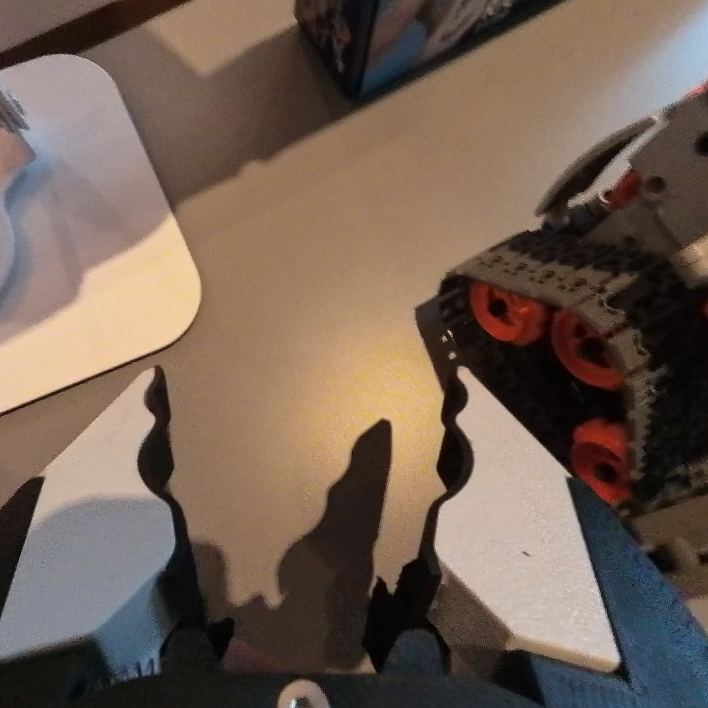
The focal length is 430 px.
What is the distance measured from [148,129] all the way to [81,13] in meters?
0.080

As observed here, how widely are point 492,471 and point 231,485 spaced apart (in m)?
0.129

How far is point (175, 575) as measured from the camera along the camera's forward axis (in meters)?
0.063

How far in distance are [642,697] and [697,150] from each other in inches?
5.28

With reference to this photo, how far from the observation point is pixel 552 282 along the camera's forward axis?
15.9 centimetres

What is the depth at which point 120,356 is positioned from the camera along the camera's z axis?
0.188 metres

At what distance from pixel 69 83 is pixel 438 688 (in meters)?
0.295

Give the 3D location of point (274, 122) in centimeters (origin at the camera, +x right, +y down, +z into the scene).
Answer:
(-4.5, -11.8, 24.0)

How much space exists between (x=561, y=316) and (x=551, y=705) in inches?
5.58

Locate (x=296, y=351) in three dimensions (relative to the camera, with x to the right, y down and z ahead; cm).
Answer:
(-2.9, 0.1, 20.5)

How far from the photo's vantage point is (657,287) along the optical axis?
0.146 m

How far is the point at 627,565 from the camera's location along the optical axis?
7.1 cm

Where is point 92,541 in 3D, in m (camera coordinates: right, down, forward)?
(-0.045, 0.032, 0.065)

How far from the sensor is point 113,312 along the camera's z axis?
7.62 inches

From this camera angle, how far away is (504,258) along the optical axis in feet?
0.595

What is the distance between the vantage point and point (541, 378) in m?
0.211

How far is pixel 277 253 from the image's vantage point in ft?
0.716
